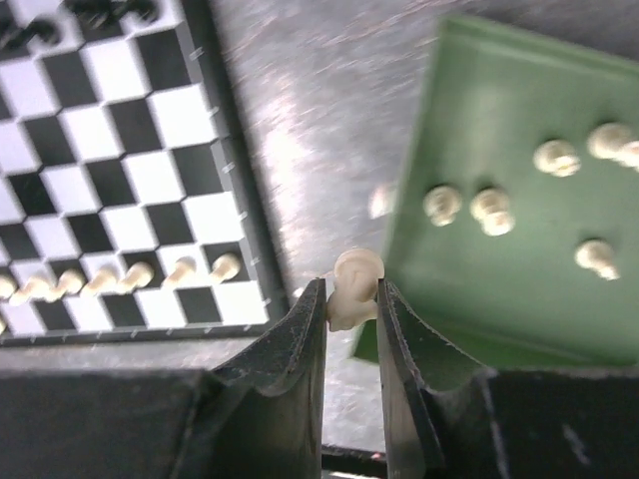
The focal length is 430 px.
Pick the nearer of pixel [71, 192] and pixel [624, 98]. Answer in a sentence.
Of pixel [71, 192] and pixel [624, 98], the camera is closer to pixel [624, 98].
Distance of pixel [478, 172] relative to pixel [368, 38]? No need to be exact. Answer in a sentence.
Measured point to point, pixel [368, 38] and pixel [478, 172] are 0.10 m apart.
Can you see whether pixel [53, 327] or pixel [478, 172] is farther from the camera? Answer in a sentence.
Out of pixel [53, 327] and pixel [478, 172], the one further from the camera is pixel [53, 327].
